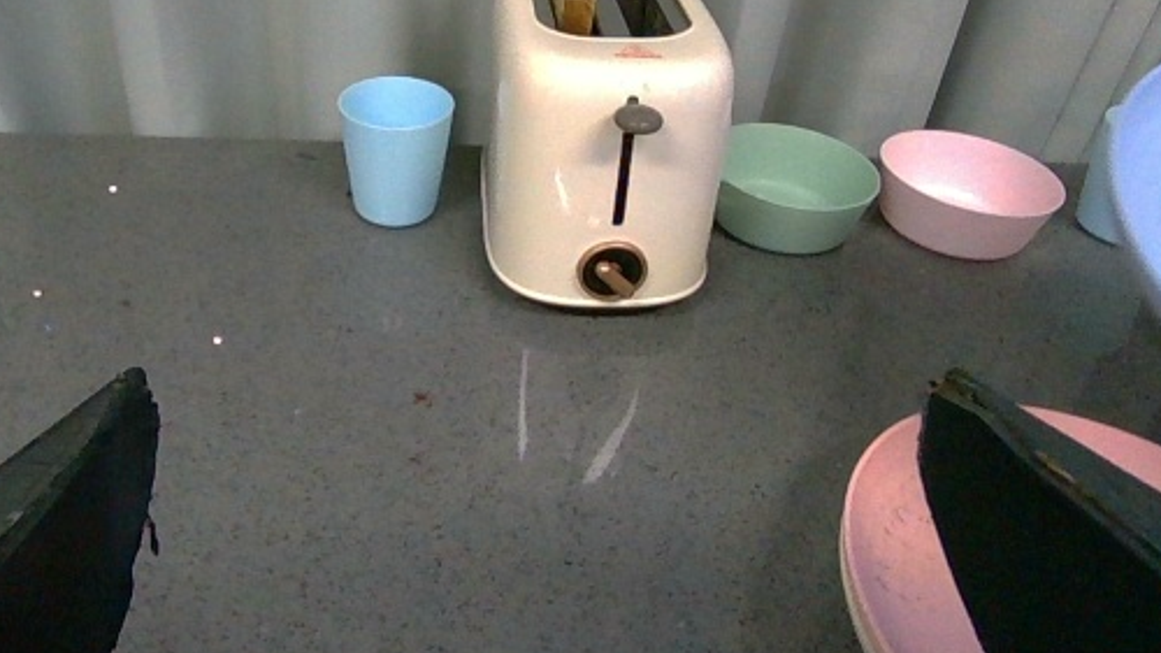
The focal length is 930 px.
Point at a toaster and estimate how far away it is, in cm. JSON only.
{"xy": [604, 149], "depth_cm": 48.9}
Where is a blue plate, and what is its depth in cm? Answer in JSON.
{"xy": [1145, 115], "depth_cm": 37.5}
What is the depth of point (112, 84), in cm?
75.1
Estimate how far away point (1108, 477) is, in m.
0.080
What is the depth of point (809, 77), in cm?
75.3
